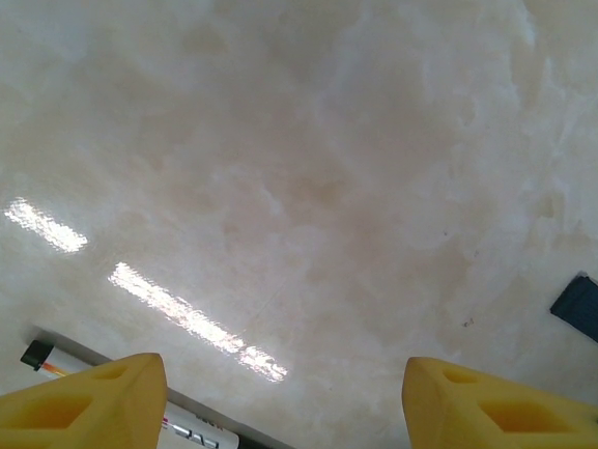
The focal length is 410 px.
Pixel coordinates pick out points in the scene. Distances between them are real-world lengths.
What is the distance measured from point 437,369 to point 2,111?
150 millimetres

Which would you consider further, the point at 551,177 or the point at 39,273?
the point at 551,177

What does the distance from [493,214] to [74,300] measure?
18.5cm

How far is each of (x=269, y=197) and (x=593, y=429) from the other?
12.1cm

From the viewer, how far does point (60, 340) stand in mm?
158

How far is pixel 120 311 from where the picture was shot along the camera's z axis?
0.161 m

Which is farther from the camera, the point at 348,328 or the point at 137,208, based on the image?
the point at 348,328

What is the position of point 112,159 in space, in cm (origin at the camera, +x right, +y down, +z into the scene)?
(-6.7, -2.3, 14.2)

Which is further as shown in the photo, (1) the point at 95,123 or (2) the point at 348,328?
(2) the point at 348,328

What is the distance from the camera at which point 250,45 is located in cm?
14.3

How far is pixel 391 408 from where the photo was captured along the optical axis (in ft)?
0.703

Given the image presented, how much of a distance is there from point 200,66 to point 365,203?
0.084 m

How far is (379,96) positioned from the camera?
160mm

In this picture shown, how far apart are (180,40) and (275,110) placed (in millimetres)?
40

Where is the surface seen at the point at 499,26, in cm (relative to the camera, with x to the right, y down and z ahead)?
(7.9, -7.8, 16.3)

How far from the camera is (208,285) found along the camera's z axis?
0.167 meters

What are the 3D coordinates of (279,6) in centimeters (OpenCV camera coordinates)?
(-0.7, -7.6, 14.1)

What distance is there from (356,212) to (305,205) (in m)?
0.022

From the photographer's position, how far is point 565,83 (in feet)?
0.586

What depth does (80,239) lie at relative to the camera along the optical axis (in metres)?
0.148

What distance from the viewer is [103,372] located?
0.078 m
